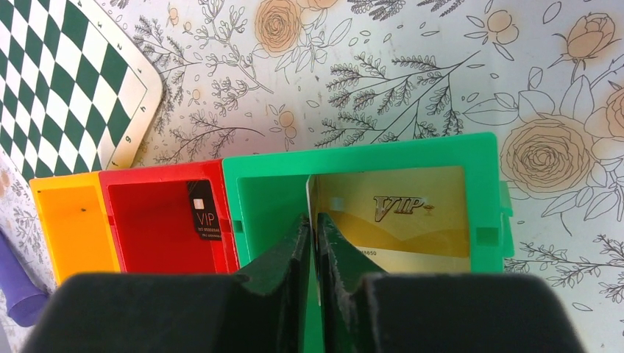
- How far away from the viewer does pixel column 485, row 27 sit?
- Seen from the camera, pixel column 485, row 27 lies at a depth of 16.1 centimetres.
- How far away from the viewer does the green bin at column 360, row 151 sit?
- Seen from the camera, the green bin at column 360, row 151 lies at a depth of 12.3 centimetres.
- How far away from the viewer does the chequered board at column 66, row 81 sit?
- Seen from the camera, the chequered board at column 66, row 81 lies at a depth of 36.2 centimetres.
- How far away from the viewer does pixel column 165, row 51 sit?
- Seen from the camera, pixel column 165, row 51 lies at a depth of 27.8 centimetres.
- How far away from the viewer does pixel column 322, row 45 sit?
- Seen from the camera, pixel column 322, row 45 lies at a depth of 20.6 centimetres.
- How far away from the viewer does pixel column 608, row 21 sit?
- Seen from the camera, pixel column 608, row 21 lies at a depth of 13.9 centimetres.
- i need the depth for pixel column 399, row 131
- From the lens, pixel column 399, row 131 is about 19.2 centimetres away.
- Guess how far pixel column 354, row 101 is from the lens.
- The estimated depth of pixel column 354, row 101 from the camera is 20.3 centimetres.
